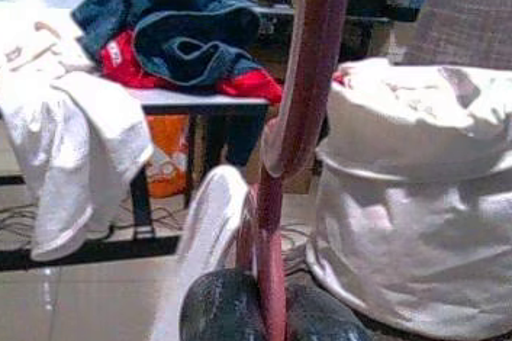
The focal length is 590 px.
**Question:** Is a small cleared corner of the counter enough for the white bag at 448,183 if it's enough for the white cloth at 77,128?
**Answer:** No.

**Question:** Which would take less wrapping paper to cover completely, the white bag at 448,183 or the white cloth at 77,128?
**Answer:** The white cloth.

